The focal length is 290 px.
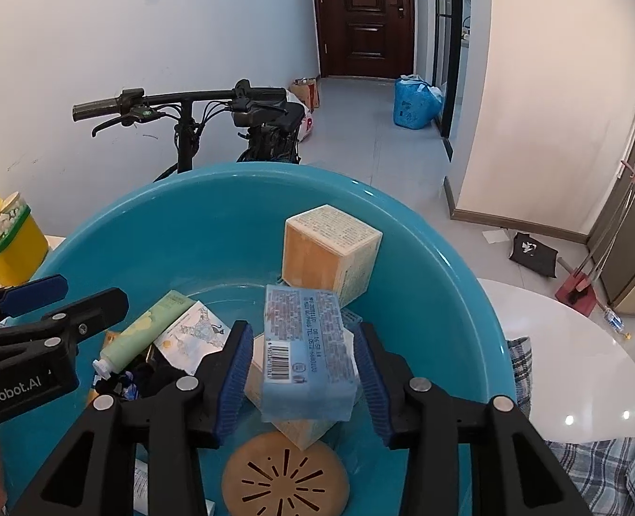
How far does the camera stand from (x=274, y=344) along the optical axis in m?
0.127

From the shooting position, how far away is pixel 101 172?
717 mm

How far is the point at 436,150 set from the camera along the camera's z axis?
1.856 m

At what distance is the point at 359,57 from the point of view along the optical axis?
2.980m

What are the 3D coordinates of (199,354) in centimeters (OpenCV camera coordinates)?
(-8.7, 7.3, 19.6)

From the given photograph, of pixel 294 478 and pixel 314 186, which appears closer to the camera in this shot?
pixel 294 478

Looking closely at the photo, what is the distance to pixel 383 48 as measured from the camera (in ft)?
9.264

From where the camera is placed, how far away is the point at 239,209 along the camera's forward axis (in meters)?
0.233

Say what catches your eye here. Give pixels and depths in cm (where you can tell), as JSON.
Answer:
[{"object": "orange-and-cream carton", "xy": [330, 249], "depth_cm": 16.5}, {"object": "pale blue barcode pack", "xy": [309, 354], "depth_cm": 12.3}, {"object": "cream box", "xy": [296, 425]}]

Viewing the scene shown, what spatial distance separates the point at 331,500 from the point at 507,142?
136.8cm

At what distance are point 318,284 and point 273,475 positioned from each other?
0.419 feet

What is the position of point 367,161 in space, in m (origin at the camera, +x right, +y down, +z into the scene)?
(0.324, -0.613, 1.778)

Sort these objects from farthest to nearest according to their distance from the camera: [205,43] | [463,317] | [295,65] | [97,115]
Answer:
1. [295,65]
2. [205,43]
3. [97,115]
4. [463,317]

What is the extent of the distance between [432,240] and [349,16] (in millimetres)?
3761

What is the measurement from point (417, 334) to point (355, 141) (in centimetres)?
202.6

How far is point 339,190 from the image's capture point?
0.203m

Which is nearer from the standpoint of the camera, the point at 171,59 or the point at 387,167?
the point at 171,59

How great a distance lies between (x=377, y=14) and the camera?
249.0cm
